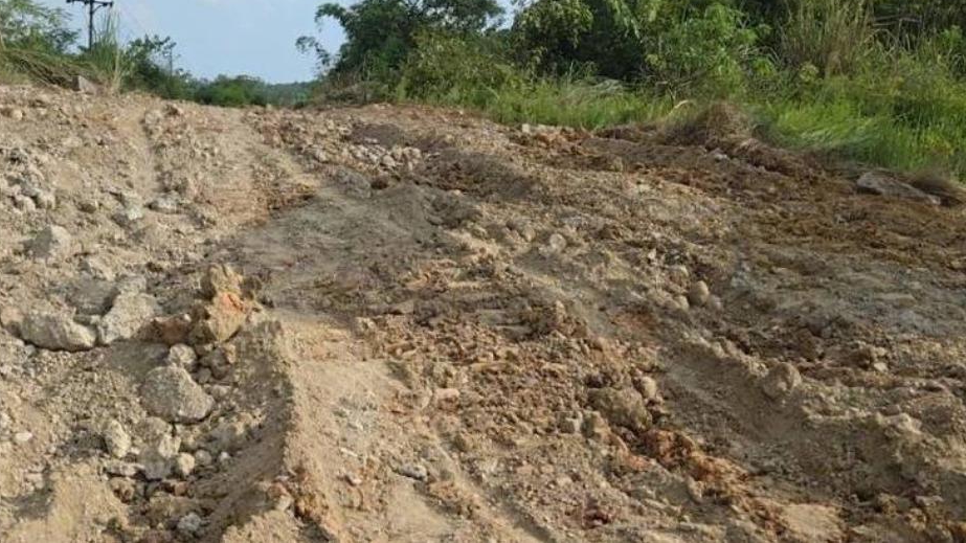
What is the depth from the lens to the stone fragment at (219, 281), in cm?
380.1
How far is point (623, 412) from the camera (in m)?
3.385
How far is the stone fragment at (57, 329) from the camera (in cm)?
359.0
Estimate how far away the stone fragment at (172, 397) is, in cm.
328.7
